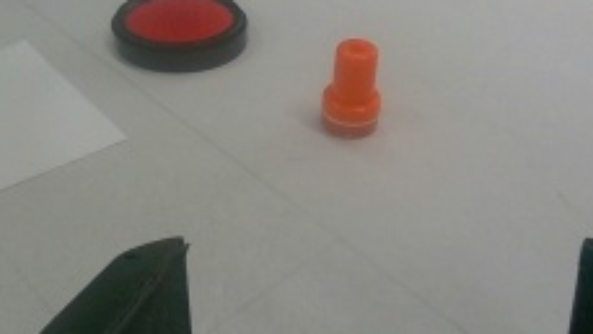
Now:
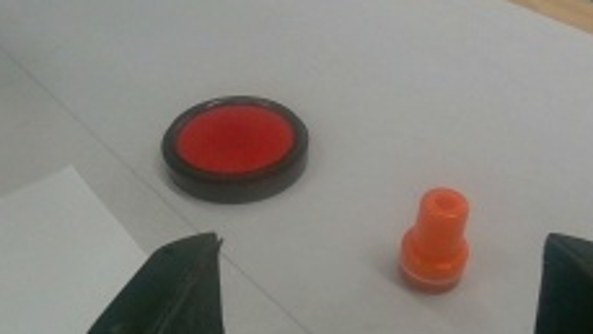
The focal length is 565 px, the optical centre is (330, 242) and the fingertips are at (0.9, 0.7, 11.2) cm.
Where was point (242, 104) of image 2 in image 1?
out of view
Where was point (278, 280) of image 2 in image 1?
[213, 127]
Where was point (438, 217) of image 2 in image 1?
[351, 61]
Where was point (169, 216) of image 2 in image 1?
[117, 80]
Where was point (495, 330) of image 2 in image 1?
[403, 164]
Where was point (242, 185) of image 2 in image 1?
[183, 52]
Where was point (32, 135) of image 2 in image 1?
out of view
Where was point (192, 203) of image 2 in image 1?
[139, 71]
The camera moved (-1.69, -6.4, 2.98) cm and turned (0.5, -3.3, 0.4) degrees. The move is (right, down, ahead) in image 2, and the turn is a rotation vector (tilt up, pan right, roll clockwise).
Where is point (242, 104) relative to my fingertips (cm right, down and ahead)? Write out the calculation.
Same point in image 1: out of view, so can't triangulate
Estimated depth ≈ 28.7 cm
Right of the camera = (x − centre x) × depth / focal length = (242 − 330) × 28.7 / 565 = -4.5 cm
Down from the camera = (y − centre y) × depth / focal length = (104 − 242) × 28.7 / 565 = -7.0 cm
Offset = (right, down, depth) − fingertips = (-4.5, -7.0, 28.7) − (0.9, 0.7, 11.2) = (-5.4, -7.7, 17.5) cm
Is that point where the fingertips would close? no
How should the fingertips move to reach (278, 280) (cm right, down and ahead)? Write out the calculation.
Same point in image 1: (213, 127)
Lens distortion: small
Without the rotation = (213, 127) rotated by (-0.5, 3.3, -0.4) degrees = (246, 134)
Shift in y = 134 − 280 = -146 px
Pixels from centre = 134 − 242 = -108 px
Depth = (focal length × move down − pixels from centre × move ahead) / shift = (565 × (-6.4) − (-108) × 2.98) / (-146) = (-3616 − (-321.84)) / (-146) = -3294.16 / (-146) = 22.6 cm
Right of the camera = (x − centre x) × depth / focal length = (278 − 330) × 22.6 / 565 = -2.1 cm
Down from the camera = (y − centre y) × depth / focal length = (280 − 242) × 22.6 / 565 = 1.5 cm
Offset = (right, down, depth) − fingertips = (-2.1, 1.5, 22.6) − (0.9, 0.7, 11.2) = (-3.0, 0.8, 11.4) cm
Is that point where the fingertips would close? no
